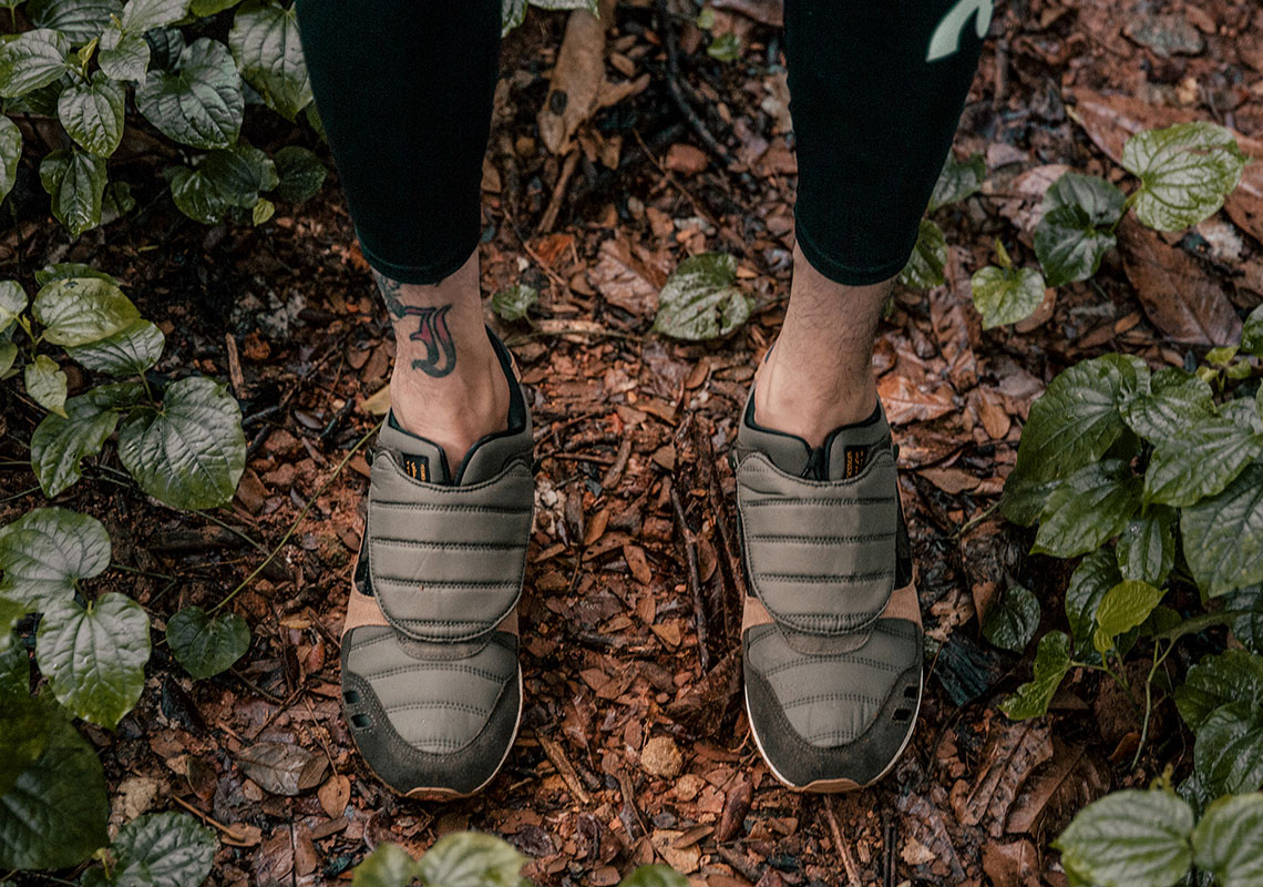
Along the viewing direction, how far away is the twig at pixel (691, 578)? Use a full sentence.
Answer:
Along the camera's viewing axis, the twig at pixel (691, 578) is 82.5 cm out.
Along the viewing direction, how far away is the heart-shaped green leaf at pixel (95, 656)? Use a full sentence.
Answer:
Along the camera's viewing axis, the heart-shaped green leaf at pixel (95, 656) is 66.4 cm out.
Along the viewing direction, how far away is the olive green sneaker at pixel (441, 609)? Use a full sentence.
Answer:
Along the camera's viewing axis, the olive green sneaker at pixel (441, 609) is 72.8 cm out.
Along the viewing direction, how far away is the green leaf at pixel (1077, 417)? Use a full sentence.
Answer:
Along the camera's viewing axis, the green leaf at pixel (1077, 417) is 74.5 cm out.
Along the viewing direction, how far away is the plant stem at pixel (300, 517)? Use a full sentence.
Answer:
Along the camera's viewing axis, the plant stem at pixel (300, 517) is 83.3 cm out.
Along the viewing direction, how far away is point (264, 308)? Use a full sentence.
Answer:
Along the camera's viewing axis, point (264, 308) is 89.9 cm out.
